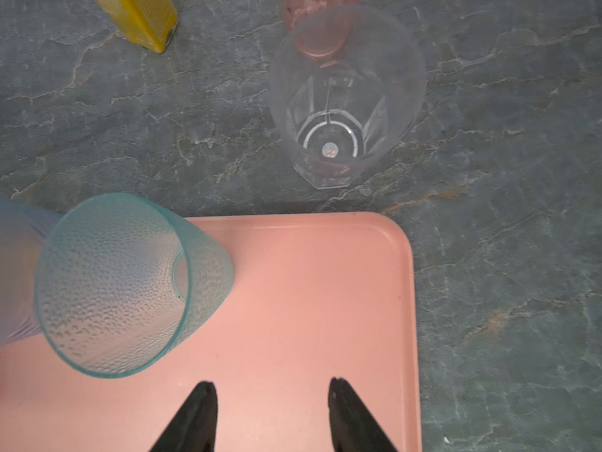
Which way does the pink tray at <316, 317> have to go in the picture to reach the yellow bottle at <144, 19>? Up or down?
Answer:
up
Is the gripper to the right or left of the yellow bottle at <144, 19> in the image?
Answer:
right
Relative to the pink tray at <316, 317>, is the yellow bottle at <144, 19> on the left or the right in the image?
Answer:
left
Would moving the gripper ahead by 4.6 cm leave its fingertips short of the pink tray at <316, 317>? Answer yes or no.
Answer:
yes
